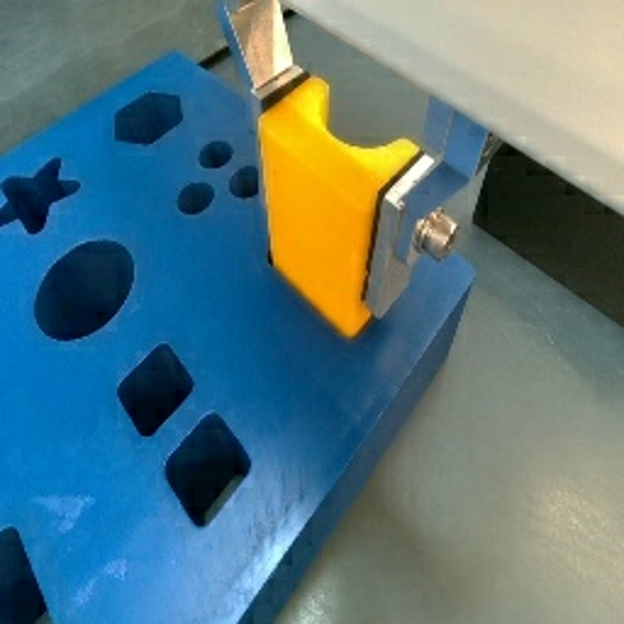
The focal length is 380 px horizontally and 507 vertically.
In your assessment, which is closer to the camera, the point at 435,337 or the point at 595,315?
the point at 435,337

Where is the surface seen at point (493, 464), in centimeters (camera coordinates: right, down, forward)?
(8.5, 5.0, 17.0)

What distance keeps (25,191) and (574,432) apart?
0.961 feet

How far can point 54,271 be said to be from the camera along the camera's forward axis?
0.173 metres

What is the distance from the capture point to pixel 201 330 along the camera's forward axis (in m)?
0.151

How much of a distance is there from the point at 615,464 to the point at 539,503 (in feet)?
0.127

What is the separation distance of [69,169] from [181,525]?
0.537ft

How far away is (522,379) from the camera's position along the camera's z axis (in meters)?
0.187

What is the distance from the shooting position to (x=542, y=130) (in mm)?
64

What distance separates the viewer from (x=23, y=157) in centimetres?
21.1

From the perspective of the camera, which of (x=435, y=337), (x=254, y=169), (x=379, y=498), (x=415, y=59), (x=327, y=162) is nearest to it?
(x=415, y=59)

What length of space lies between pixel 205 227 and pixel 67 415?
0.081 metres

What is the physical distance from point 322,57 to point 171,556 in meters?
0.323

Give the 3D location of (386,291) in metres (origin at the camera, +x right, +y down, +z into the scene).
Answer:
(0.026, -0.006, 0.124)

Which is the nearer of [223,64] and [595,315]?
[595,315]

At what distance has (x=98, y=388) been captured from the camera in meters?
0.142

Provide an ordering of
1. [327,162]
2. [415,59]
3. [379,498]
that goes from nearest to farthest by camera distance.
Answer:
[415,59] → [327,162] → [379,498]

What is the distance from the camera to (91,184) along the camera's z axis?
0.197m

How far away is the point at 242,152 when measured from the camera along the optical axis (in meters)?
0.202

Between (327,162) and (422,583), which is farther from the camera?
(422,583)

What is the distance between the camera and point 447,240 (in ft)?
0.347

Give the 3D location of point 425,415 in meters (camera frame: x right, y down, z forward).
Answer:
(0.057, 0.036, 0.181)

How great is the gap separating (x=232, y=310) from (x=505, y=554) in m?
0.133
